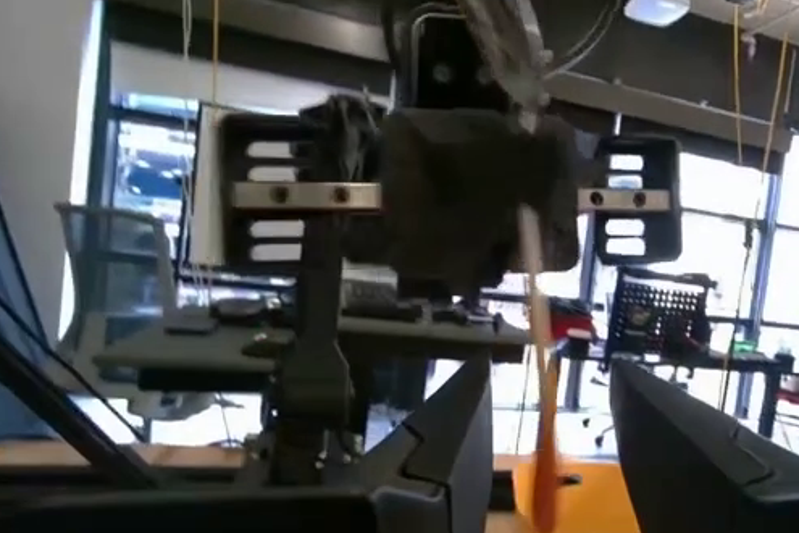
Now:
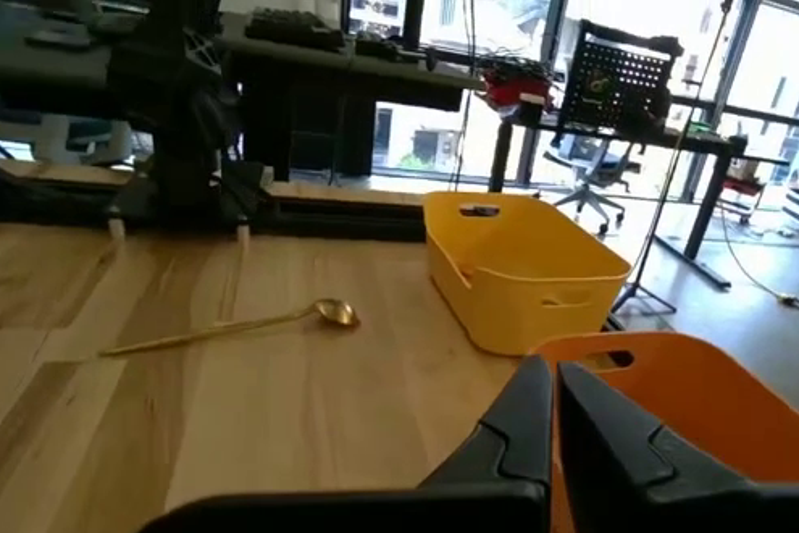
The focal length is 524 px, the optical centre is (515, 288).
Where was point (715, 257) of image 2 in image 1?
hidden
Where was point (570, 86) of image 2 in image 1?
[613, 320]
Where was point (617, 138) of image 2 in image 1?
[663, 363]
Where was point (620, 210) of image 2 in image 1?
hidden
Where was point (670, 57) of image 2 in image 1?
[704, 289]
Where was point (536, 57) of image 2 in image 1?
[577, 294]
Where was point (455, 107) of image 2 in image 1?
[519, 360]
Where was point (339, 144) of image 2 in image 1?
[395, 381]
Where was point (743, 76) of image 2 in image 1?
[773, 294]
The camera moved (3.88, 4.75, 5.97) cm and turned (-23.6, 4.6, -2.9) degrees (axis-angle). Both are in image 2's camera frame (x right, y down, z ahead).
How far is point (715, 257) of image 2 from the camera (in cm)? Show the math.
In image 1: hidden, so can't triangulate
Depth ≈ 351.9 cm
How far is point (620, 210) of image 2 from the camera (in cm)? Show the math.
In image 1: hidden, so can't triangulate
Depth ≈ 362.8 cm
